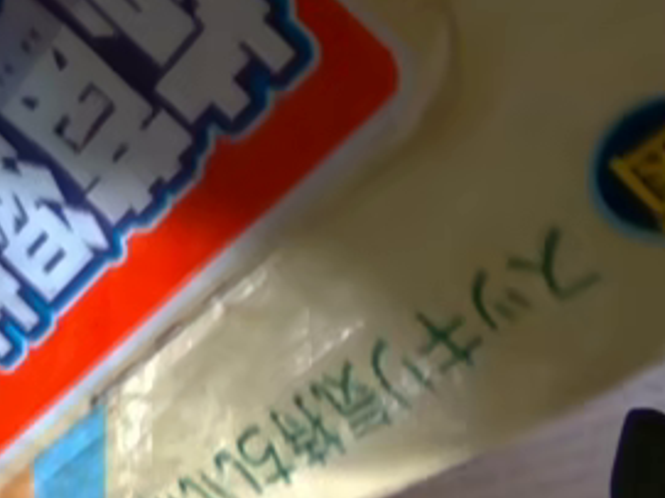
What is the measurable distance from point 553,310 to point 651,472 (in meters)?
0.030

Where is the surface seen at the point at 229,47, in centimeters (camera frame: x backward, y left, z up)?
(-7.3, 1.0, 1.9)

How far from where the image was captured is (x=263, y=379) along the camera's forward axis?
3.50 inches

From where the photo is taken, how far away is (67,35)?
75 millimetres

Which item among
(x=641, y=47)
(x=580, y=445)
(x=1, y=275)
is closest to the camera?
(x=641, y=47)

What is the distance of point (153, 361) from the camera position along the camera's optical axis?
0.092 meters

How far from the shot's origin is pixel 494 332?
8.0 centimetres

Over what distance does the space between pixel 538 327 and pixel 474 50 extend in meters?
0.027

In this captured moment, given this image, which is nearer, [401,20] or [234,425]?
[401,20]

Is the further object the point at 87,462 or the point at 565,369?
the point at 87,462

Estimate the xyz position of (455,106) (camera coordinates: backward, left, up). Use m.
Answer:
(-0.073, -0.010, 0.013)

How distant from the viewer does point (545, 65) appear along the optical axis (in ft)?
0.231

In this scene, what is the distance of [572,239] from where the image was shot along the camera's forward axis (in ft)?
0.248

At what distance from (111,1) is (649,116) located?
0.048 meters

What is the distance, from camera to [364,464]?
90 millimetres

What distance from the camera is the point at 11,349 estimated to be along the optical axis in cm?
9.5

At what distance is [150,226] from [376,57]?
0.030 meters

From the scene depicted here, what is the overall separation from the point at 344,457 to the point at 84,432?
0.034 metres

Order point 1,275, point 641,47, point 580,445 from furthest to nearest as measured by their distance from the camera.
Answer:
point 580,445 → point 1,275 → point 641,47

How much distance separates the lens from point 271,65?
0.073 m

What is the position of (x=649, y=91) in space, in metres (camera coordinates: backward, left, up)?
(-0.070, -0.025, 0.013)

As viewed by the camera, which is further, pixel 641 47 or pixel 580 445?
pixel 580 445
